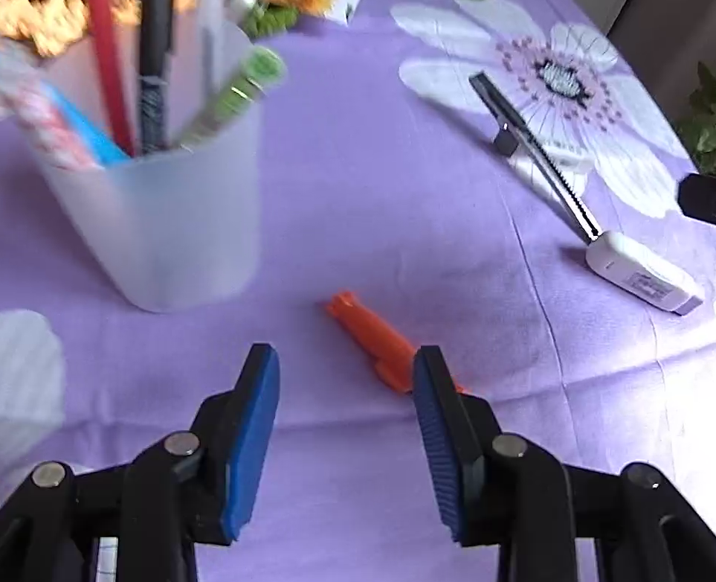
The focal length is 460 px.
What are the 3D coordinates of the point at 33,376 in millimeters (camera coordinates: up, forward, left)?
(-40, 154, 135)

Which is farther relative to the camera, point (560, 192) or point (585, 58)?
point (585, 58)

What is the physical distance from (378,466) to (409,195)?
131 mm

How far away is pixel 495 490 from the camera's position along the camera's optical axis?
76mm

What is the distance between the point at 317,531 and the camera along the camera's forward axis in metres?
0.15

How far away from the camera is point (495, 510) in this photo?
7.2cm

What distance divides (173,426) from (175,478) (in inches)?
3.89

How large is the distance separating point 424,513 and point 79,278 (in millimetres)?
175

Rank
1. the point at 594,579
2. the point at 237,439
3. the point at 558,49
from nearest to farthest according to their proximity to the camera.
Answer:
the point at 237,439 < the point at 594,579 < the point at 558,49

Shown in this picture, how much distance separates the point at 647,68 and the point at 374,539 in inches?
37.33

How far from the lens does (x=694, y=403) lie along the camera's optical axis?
199mm

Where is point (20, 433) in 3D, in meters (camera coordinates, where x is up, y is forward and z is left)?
(-0.063, 0.143, 0.137)

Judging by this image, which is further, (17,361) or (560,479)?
(17,361)

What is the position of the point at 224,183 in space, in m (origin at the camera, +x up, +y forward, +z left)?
(0.031, 0.125, 0.039)

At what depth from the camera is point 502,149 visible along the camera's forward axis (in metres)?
0.25

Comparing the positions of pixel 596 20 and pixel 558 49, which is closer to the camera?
pixel 558 49

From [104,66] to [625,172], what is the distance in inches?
12.04

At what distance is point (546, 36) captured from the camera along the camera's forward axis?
1.075 ft

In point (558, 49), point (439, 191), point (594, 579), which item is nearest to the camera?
point (594, 579)

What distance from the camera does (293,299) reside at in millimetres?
192

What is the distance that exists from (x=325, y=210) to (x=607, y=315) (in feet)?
0.51

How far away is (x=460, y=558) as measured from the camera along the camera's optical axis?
0.510ft

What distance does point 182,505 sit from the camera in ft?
0.22
